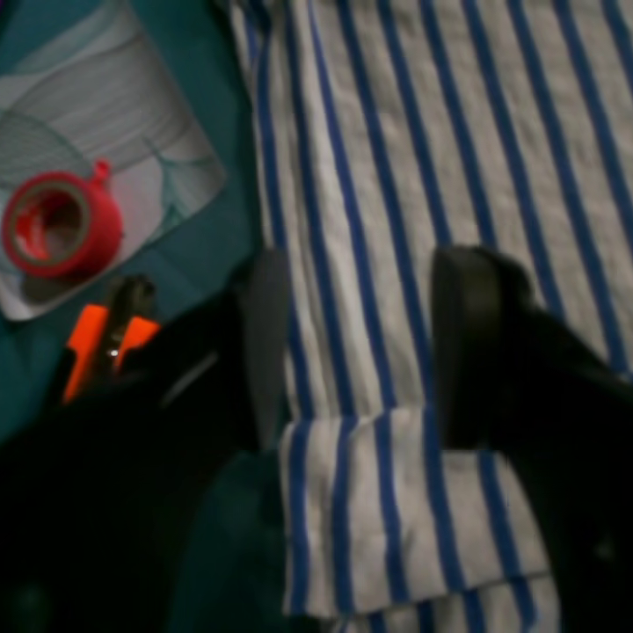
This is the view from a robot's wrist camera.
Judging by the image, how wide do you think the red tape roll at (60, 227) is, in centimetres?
5.2 cm.
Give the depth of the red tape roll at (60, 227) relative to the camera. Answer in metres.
0.221 m.
